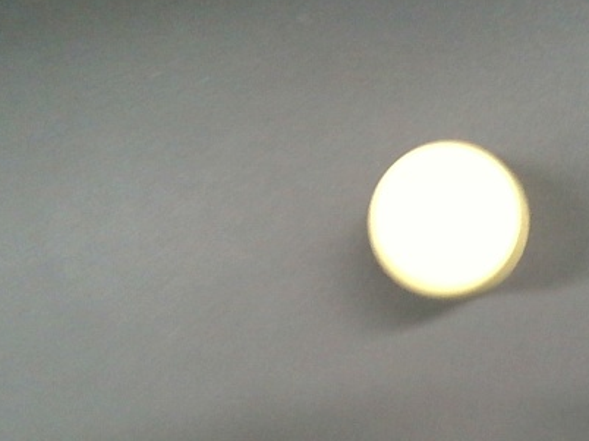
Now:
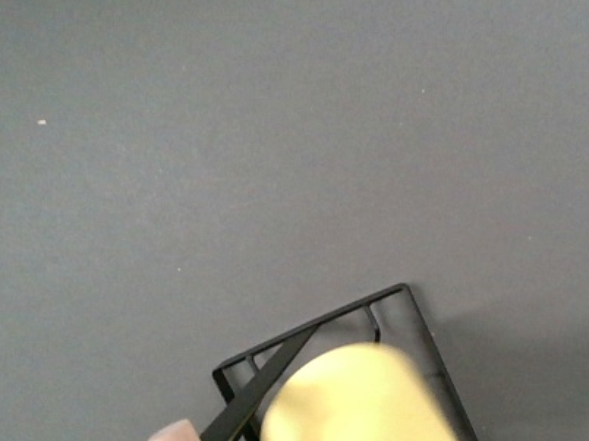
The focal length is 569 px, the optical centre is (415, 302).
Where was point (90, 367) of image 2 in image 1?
out of view
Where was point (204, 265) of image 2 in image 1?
out of view
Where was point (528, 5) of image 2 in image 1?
[282, 267]
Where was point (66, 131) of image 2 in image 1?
out of view
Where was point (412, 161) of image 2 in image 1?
[158, 396]
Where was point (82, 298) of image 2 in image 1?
out of view
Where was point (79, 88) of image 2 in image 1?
out of view
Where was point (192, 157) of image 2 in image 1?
out of view
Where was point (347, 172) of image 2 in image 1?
[95, 395]
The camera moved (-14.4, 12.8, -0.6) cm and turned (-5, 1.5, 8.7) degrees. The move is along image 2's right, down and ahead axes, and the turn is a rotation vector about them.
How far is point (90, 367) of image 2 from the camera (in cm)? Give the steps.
Same point in image 1: out of view, so can't triangulate
Depth by eye ≈ 35.8 cm
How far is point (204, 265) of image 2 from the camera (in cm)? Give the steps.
Same point in image 1: out of view, so can't triangulate
Depth by eye ≈ 34.2 cm
